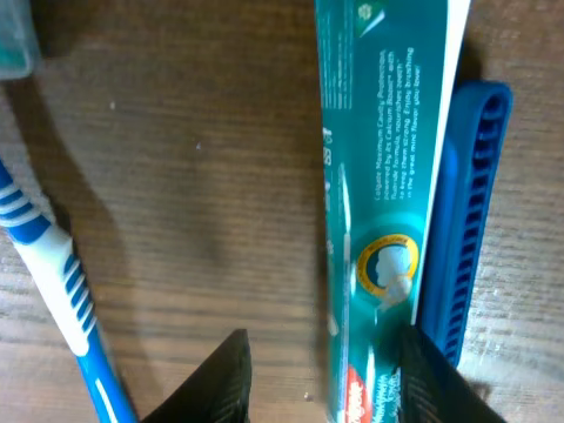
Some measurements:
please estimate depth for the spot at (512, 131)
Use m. 0.087 meters
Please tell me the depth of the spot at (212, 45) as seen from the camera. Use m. 0.086 meters
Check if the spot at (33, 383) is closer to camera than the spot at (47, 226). no
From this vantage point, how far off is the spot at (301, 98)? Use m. 0.089 meters
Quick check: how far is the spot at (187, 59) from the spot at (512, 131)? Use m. 0.078 meters
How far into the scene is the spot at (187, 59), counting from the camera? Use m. 0.088 meters
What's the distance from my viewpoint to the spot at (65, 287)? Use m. 0.103 meters
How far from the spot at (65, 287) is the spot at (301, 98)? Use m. 0.078 meters
